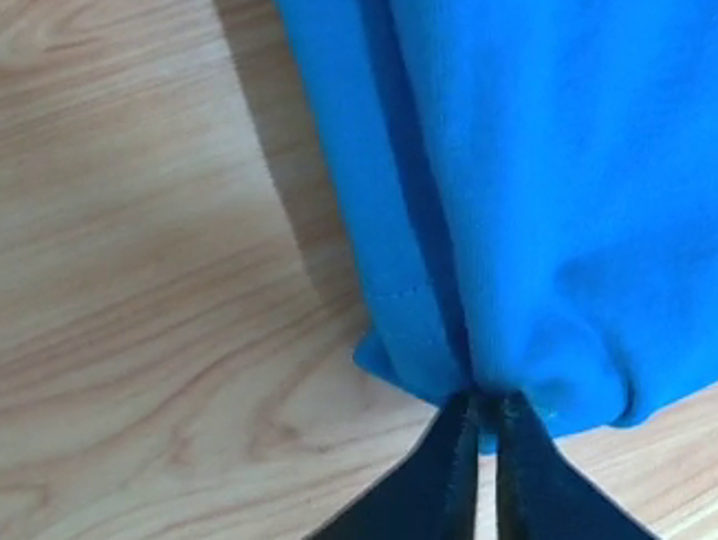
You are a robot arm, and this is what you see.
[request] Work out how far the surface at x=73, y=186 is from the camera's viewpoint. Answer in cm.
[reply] 12.2 cm, roughly.
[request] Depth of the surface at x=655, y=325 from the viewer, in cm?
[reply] That's 14.7 cm.
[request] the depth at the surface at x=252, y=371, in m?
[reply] It's 0.142 m away.
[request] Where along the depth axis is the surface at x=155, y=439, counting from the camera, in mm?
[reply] About 141 mm.
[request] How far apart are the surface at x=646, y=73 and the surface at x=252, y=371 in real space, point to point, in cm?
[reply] 7.8 cm
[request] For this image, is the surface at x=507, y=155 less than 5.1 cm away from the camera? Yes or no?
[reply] No.
